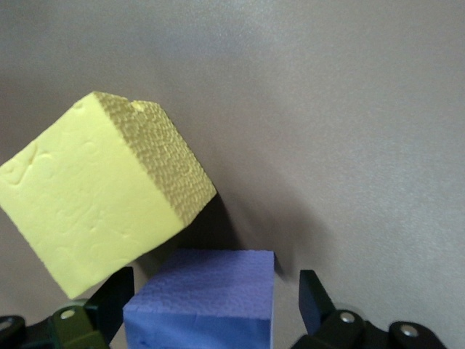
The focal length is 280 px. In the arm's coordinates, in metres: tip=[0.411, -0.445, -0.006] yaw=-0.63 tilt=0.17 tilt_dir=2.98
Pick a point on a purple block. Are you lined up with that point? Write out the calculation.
Purple block: pixel (203, 291)
Spot straight below the gripper: (218, 281)
Offset right in the picture ≈ 0.003 m
Offset up in the picture ≈ 0.020 m (measured parallel to the ground, though from here the point appears below the landing spot)
Picture right, in the arm's axes = (cos(yaw), sin(yaw)) = (cos(-0.63), sin(-0.63)) = (0.808, -0.589)
Picture up, in the arm's axes = (-sin(yaw), cos(yaw)) = (0.589, 0.808)
Move = offset right × picture right + offset up × picture up = 0.003 × (0.808, -0.589) + 0.020 × (0.589, 0.808) = (0.014, 0.014) m
Target = tip + move = (0.411, -0.445) + (0.014, 0.014) = (0.425, -0.431) m
Distance to move = √(0.014² + 0.014²) = 0.01980 m
Lined up (within 0.02 m)? 0.01980 < 0.02, so yes
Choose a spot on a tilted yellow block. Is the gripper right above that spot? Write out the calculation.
Tilted yellow block: pixel (102, 197)
Spot straight below the gripper: (218, 281)
Offset right in the picture ≈ -0.028 m
Offset up in the picture ≈ 0.065 m
Picture right, in the arm's axes = (cos(yaw), sin(yaw)) = (cos(-0.63), sin(-0.63)) = (0.808, -0.589)
Picture up, in the arm's axes = (-sin(yaw), cos(yaw)) = (0.589, 0.808)
Move = offset right × picture right + offset up × picture up = -0.028 × (0.808, -0.589) + 0.065 × (0.589, 0.808) = (0.016, 0.069) m
Target = tip + move = (0.411, -0.445) + (0.016, 0.069) = (0.427, -0.376) m
Distance to move = √(0.016² + 0.069²) = 0.071 m
Lined up (within 0.02 m)? 0.071 ≥ 0.02, so no
